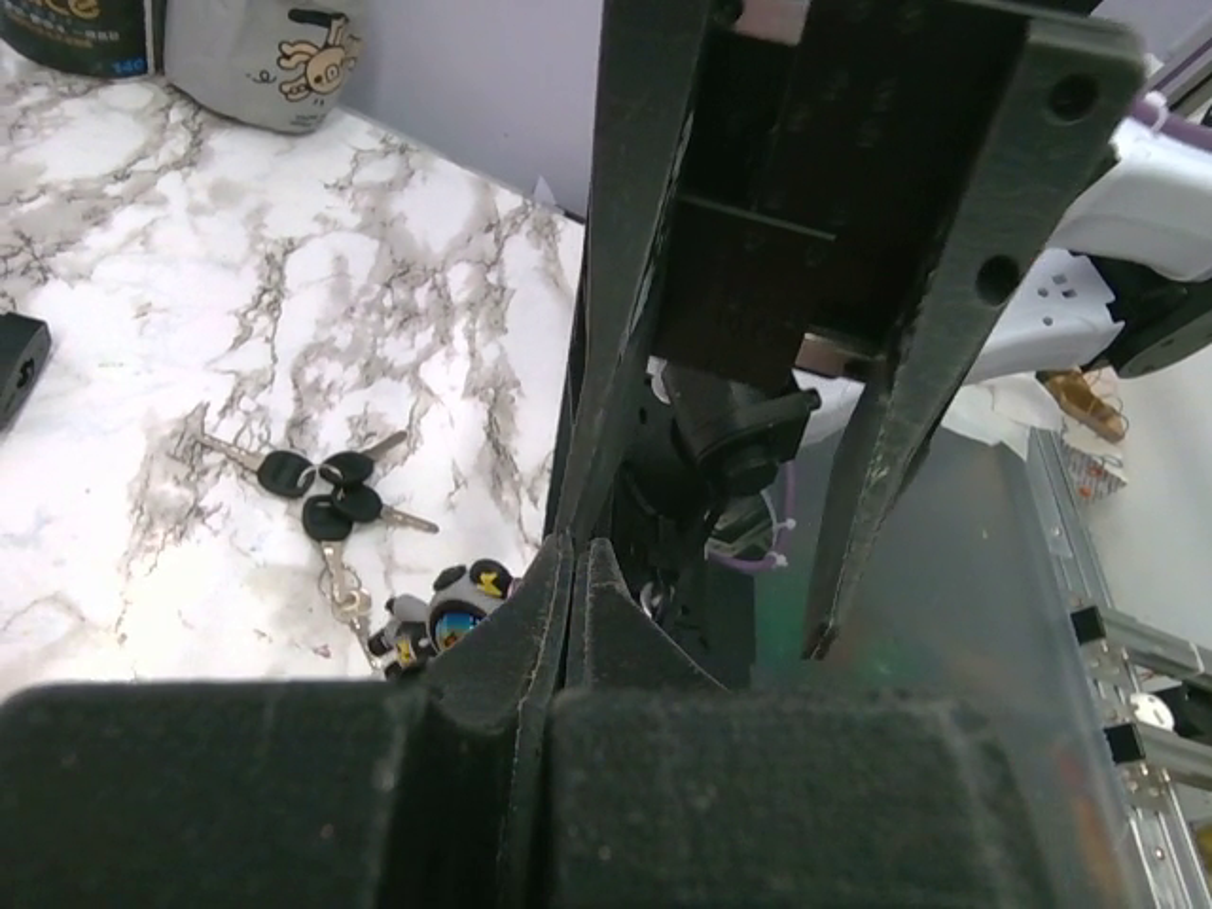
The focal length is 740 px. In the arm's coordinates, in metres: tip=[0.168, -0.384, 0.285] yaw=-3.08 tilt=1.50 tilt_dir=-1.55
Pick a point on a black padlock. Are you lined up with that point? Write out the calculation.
Black padlock: pixel (23, 336)
Going straight down, the gripper lands at: (335, 801)
Error right in the picture ≈ -0.190 m
Error up in the picture ≈ 0.183 m
Picture right, in the arm's axes = (cos(yaw), sin(yaw)) = (cos(-3.08), sin(-3.08)) = (-0.998, -0.062)
Picture up, in the arm's axes = (-sin(yaw), cos(yaw)) = (0.062, -0.998)
Move = error right * picture right + error up * picture up = -0.190 * (-0.998, -0.062) + 0.183 * (0.062, -0.998) = (0.201, -0.171) m
New position = tip + move = (0.168, -0.384) + (0.201, -0.171) = (0.369, -0.555) m
Distance to move = sqrt(0.201^2 + (-0.171)^2) = 0.264 m
Lined up (within 0.02 m)? 0.264 >= 0.02, so no
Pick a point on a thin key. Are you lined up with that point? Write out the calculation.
Thin key: pixel (285, 472)
Going straight down, the gripper lands at: (335, 801)
Error right in the picture ≈ -0.061 m
Error up in the picture ≈ 0.160 m
Picture right, in the arm's axes = (cos(yaw), sin(yaw)) = (cos(-3.08), sin(-3.08)) = (-0.998, -0.062)
Picture up, in the arm's axes = (-sin(yaw), cos(yaw)) = (0.062, -0.998)
Move = error right * picture right + error up * picture up = -0.061 * (-0.998, -0.062) + 0.160 * (0.062, -0.998) = (0.071, -0.156) m
New position = tip + move = (0.168, -0.384) + (0.071, -0.156) = (0.239, -0.540) m
Distance to move = sqrt(0.071^2 + (-0.156)^2) = 0.171 m
Lined up (within 0.02 m)? 0.171 >= 0.02, so no
